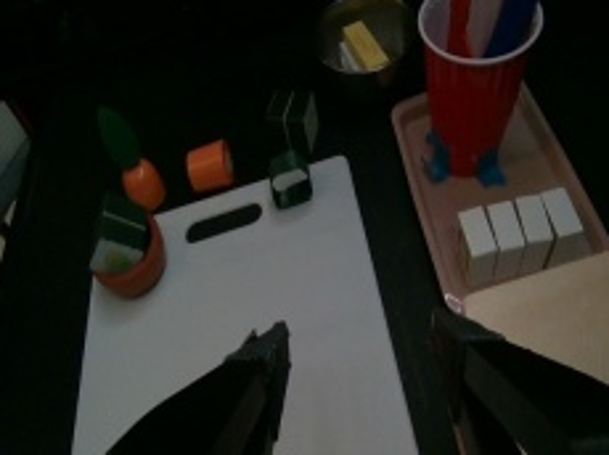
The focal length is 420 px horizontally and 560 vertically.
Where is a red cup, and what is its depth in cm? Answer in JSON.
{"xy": [480, 67], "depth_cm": 32.7}
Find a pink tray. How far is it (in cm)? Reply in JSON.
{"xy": [570, 173], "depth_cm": 39.2}
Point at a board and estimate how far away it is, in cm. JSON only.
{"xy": [329, 371], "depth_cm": 34.4}
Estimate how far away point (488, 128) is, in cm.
37.2
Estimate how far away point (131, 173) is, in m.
0.453
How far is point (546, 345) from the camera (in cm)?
22.0
